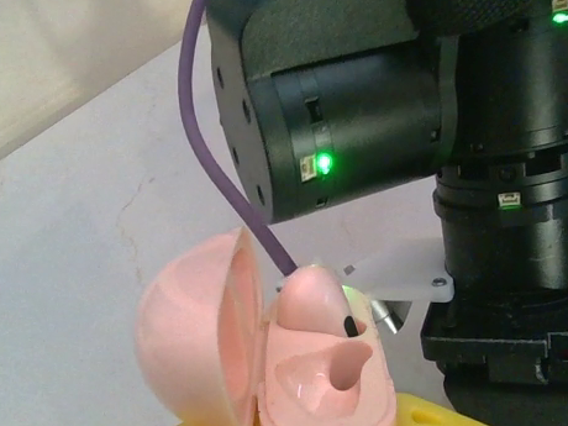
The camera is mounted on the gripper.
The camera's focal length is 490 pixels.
Need the farther of point (296, 22) and point (93, 414) from the camera.
A) point (296, 22)
B) point (93, 414)
B) point (93, 414)
what depth is point (547, 406) at
A) 17 cm
B) 10 cm
A) 17 cm
Compute the depth of point (4, 400) in camera coordinates.
A) 32 cm
B) 53 cm
C) 20 cm
D) 12 cm
A) 32 cm
How far is point (83, 27) from where the picture was taken?
A) 15 cm
B) 33 cm
C) 69 cm
C) 69 cm
How far from the camera would you say point (240, 371) is?
A) 3 cm
B) 7 cm
B) 7 cm
Give an estimate of the distance between point (240, 371) and point (296, 22).
A) 17 cm
B) 12 cm
C) 9 cm
D) 24 cm
C) 9 cm
Report the depth value at point (508, 225).
A) 16 cm
B) 10 cm
A) 16 cm
